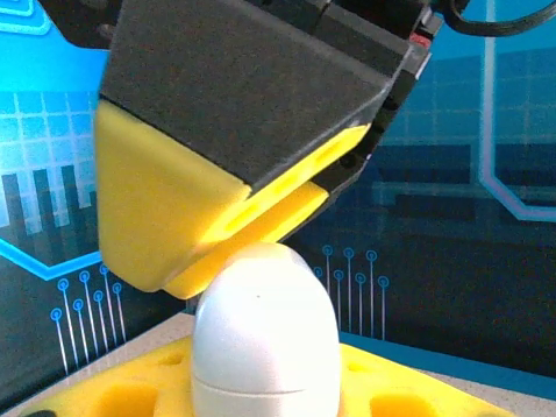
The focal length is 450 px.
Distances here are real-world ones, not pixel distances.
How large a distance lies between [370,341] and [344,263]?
0.126 metres

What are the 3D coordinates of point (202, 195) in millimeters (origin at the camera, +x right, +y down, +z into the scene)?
(-13, -2, 80)

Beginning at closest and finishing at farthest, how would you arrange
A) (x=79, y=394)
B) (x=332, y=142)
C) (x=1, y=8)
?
(x=79, y=394)
(x=332, y=142)
(x=1, y=8)

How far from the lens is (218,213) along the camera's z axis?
0.267ft

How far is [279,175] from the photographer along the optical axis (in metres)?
0.082

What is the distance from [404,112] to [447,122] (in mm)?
58

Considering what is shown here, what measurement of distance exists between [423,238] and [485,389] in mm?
204

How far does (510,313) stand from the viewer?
604 mm

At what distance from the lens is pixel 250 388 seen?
5.7cm

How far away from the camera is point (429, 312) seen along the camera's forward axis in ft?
2.170

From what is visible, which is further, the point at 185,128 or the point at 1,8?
the point at 1,8

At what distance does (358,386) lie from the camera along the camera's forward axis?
70mm

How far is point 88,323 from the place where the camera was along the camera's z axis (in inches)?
27.25

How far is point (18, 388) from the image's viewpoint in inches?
23.65

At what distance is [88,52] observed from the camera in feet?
2.180

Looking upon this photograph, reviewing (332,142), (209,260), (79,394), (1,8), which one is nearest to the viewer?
(79,394)

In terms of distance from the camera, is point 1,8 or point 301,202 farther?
point 1,8

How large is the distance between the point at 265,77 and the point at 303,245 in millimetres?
676

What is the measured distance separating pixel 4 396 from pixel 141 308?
0.807 feet

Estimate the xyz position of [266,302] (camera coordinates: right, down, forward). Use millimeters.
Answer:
(-2, 13, 62)

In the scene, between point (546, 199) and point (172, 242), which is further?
point (546, 199)

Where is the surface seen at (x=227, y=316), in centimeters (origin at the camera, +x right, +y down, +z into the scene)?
(-0.7, 1.5, 6.2)

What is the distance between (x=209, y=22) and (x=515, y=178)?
1.885 ft
